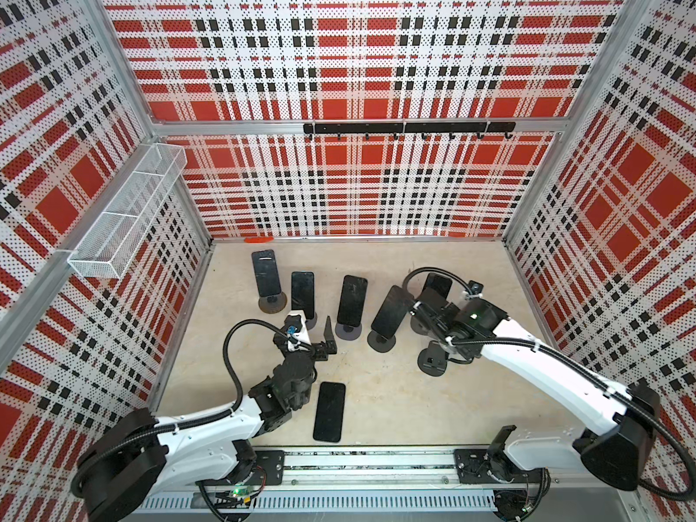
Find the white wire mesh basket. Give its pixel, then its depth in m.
(107, 251), 0.694 m
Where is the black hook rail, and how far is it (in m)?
(394, 128), 0.896 m
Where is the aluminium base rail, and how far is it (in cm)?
(315, 482), 74.0 cm
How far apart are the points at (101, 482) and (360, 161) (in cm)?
95.3
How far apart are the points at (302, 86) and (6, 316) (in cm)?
78.5
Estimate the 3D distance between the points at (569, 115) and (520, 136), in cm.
12.5
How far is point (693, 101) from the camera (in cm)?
60.8
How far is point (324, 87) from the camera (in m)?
0.844
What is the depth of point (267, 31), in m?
0.748
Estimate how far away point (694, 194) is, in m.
0.606
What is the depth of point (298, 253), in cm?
120.5
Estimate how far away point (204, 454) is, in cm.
57.4
